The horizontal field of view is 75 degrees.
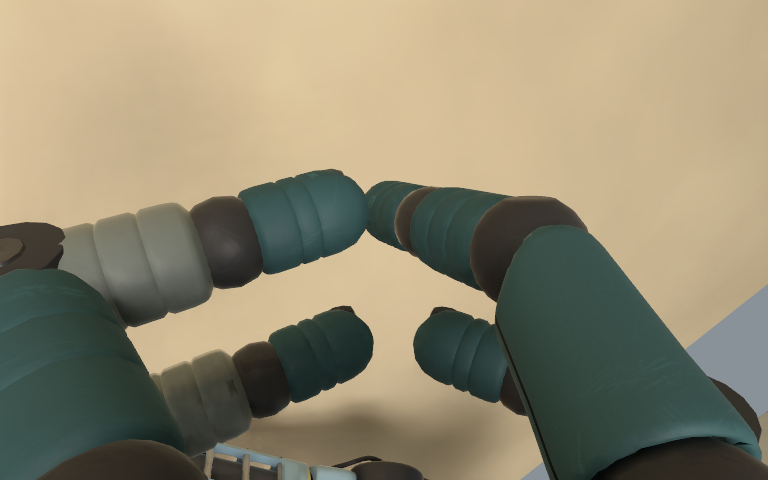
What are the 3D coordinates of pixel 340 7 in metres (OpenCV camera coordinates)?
(-0.031, -0.164, 0.351)

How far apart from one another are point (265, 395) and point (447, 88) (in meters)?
0.372

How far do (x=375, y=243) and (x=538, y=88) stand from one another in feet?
0.709

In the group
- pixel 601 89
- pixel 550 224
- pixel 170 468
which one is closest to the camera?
pixel 170 468

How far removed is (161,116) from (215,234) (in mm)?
317

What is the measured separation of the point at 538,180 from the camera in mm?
544

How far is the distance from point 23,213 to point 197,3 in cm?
19.9

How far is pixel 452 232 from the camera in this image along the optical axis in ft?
0.283

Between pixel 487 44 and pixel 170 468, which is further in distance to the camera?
pixel 487 44

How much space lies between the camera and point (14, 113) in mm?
319

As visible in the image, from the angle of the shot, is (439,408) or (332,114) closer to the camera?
(332,114)

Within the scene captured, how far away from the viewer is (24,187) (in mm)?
350

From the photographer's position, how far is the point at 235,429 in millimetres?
99

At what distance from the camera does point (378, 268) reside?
53.8cm

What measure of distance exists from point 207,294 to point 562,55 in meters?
0.450

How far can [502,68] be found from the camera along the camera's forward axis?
43.4 cm

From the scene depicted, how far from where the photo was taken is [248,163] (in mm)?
402

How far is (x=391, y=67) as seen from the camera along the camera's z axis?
39.5 centimetres

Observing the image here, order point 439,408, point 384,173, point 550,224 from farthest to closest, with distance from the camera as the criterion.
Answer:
point 439,408
point 384,173
point 550,224

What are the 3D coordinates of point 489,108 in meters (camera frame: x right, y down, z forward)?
(0.097, -0.121, 0.456)

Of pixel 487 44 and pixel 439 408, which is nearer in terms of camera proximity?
pixel 487 44

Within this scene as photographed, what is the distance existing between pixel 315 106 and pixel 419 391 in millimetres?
495

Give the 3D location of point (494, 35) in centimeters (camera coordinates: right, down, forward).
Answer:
(9.1, -16.9, 41.1)
